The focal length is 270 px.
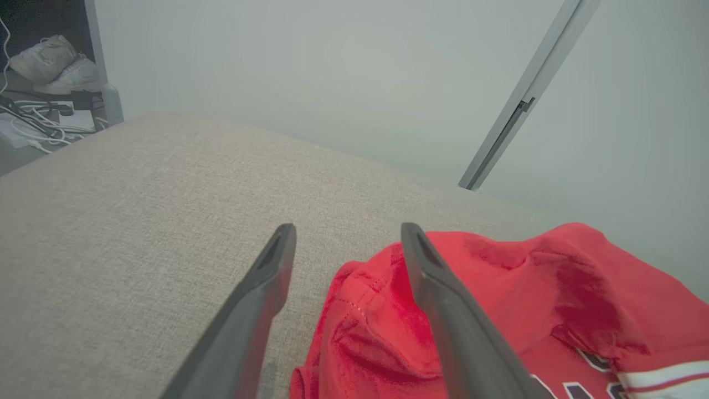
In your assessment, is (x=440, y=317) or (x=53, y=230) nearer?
(x=440, y=317)

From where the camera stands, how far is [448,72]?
0.599m

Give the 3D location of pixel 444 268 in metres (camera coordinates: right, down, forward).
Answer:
(0.027, 0.017, 0.083)

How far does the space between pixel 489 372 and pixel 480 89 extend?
27.20 inches

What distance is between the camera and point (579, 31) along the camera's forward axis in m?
0.536

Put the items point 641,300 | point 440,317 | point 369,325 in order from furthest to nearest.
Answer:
point 641,300, point 369,325, point 440,317

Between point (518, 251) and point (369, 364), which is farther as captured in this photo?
point (518, 251)

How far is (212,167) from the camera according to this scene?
298mm

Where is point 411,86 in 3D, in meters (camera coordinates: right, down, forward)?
(0.131, -0.290, 0.625)

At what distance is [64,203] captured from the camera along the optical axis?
0.213 m

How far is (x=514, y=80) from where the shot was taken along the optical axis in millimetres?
598

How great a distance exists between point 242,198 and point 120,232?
0.098m

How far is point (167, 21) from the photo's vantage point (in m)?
0.586

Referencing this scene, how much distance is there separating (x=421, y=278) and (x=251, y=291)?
0.049 metres

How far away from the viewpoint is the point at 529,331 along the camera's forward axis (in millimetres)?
171

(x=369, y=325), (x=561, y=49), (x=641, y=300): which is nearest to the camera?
(x=369, y=325)

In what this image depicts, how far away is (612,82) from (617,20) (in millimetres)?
125

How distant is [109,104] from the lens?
2.279 ft

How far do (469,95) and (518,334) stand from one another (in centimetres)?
59.8

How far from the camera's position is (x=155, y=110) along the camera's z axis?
71.0 centimetres

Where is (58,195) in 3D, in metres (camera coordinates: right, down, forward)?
(-0.252, -0.014, 0.218)

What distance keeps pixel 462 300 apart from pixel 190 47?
2.601 feet

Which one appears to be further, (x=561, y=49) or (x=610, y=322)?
(x=561, y=49)
